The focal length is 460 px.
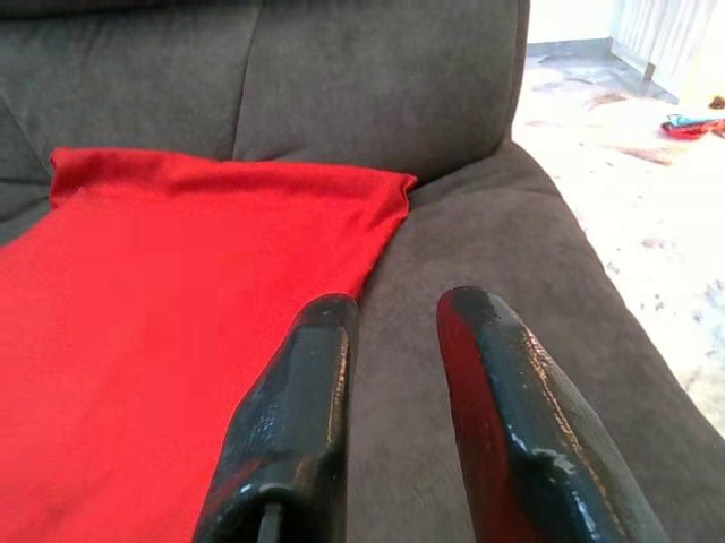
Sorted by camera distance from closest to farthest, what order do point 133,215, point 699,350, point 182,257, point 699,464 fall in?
point 699,464 → point 182,257 → point 133,215 → point 699,350

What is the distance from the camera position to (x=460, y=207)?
44.5 cm

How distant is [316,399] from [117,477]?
24.9 cm

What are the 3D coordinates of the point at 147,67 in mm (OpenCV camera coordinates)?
(-232, -213, 496)

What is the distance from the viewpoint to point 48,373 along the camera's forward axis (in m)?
0.310

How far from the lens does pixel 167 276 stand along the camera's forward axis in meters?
0.384

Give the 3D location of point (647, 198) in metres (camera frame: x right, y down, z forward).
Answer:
(0.907, -0.209, 1.457)

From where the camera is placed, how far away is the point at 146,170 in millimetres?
508

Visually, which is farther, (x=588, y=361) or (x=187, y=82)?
(x=187, y=82)

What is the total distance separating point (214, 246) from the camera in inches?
16.47

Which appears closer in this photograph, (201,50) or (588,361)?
(588,361)

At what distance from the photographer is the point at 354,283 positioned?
37.4 centimetres

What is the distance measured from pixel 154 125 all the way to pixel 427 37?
30.8cm

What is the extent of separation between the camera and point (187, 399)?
0.289 metres

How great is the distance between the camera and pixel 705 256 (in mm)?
1223

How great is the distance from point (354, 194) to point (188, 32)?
246 millimetres

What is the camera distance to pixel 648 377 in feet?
0.905

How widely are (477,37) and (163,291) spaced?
0.380 meters

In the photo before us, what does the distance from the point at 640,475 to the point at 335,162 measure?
378 mm

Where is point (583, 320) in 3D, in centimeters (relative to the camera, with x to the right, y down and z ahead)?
(14.8, 3.8, 30.7)

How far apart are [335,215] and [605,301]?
0.836ft

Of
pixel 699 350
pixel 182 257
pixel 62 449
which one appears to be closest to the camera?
pixel 62 449

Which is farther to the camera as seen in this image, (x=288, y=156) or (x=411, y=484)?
(x=288, y=156)
